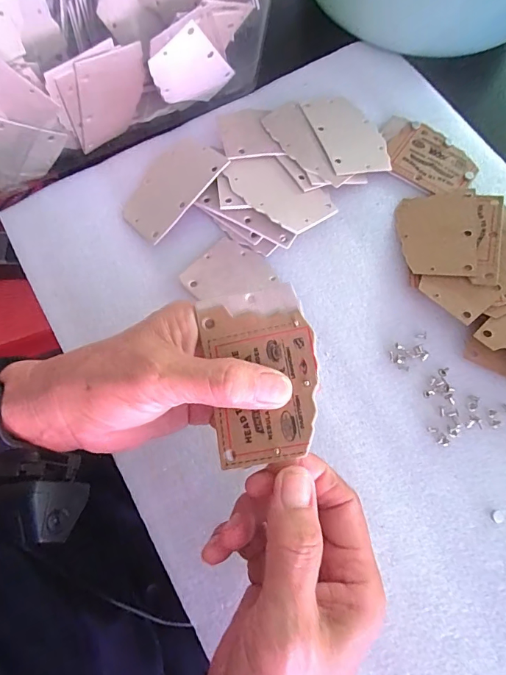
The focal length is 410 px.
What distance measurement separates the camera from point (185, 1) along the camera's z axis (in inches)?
11.08

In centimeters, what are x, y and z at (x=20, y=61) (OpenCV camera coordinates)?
(-14.8, -17.6, 26.3)

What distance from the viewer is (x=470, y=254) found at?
0.965 ft

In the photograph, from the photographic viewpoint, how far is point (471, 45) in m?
0.364

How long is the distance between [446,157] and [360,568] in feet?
1.020

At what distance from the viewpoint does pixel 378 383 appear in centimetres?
28.2

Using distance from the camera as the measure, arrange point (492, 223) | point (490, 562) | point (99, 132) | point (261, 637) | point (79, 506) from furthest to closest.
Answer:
point (99, 132), point (492, 223), point (490, 562), point (79, 506), point (261, 637)

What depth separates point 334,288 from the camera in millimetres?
304

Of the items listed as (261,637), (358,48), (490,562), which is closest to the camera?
(261,637)

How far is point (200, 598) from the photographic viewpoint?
24.9 cm

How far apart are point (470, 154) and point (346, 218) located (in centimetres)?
12.1

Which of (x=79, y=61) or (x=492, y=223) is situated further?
(x=492, y=223)

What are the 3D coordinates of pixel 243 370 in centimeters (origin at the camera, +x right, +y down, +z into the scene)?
(-0.4, 1.5, 18.9)

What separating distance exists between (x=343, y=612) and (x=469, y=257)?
239 millimetres

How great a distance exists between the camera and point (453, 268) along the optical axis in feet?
0.960

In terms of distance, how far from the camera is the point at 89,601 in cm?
29.6

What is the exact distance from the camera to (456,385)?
278mm

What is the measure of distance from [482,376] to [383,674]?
188mm

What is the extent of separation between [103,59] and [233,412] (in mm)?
252

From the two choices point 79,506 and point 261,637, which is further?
point 79,506

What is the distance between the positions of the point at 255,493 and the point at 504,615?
0.176m

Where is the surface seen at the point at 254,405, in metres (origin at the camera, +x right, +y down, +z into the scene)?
(0.001, 0.032, 0.193)

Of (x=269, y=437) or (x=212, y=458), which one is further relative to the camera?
(x=212, y=458)
